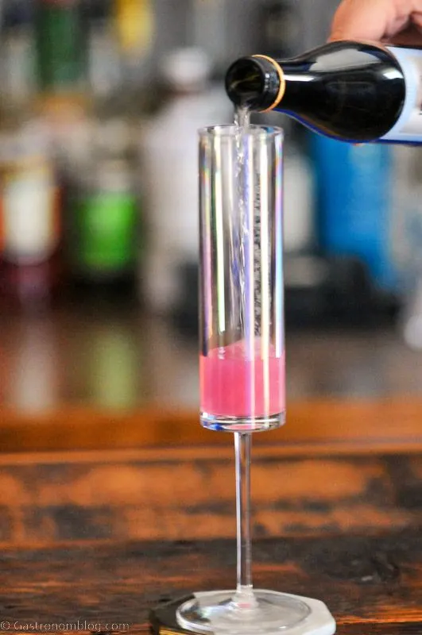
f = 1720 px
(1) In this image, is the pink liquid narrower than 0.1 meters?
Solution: Yes
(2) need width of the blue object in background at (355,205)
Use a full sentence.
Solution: The breadth of the blue object in background at (355,205) is about 0.08 meters.
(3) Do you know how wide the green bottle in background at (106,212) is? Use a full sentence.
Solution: In reality, the green bottle in background at (106,212) is 0.07 meters wide.
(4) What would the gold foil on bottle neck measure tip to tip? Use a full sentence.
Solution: Lengthwise, the gold foil on bottle neck comes in at around 0.03 meters.
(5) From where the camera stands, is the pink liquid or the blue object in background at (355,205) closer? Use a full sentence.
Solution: In the depth comparison of the pink liquid and the blue object in background at (355,205), the closer one is the pink liquid.
